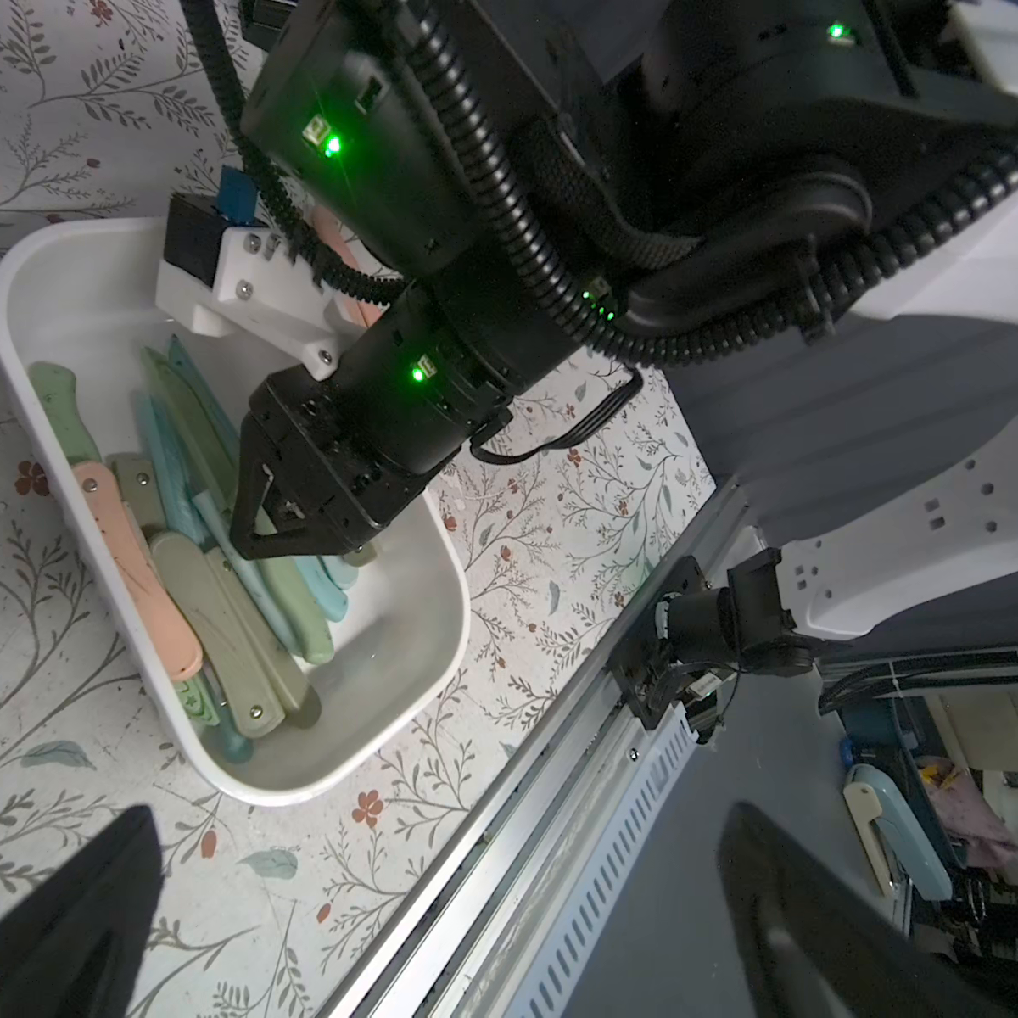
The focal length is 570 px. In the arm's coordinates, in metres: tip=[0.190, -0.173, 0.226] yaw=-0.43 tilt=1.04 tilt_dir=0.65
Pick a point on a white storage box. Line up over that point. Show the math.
White storage box: at (73, 284)
Where the gripper would land: (131, 790)
Error right in the image: about -0.070 m
Error up in the image: about 0.198 m
Image right, in the arm's axes = (cos(yaw), sin(yaw)) = (cos(-0.43), sin(-0.43)) = (0.909, -0.417)
Image up, in the arm's axes = (-sin(yaw), cos(yaw)) = (0.417, 0.909)
Move = error right * image right + error up * image up = -0.070 * (0.909, -0.417) + 0.198 * (0.417, 0.909) = (0.019, 0.209) m
Goal = tip + move = (0.190, -0.173) + (0.019, 0.209) = (0.209, 0.036) m
Distance to move = sqrt(0.019^2 + 0.209^2) = 0.210 m
Lined up to begin with (within 0.02 m)? 0.210 >= 0.02, so no
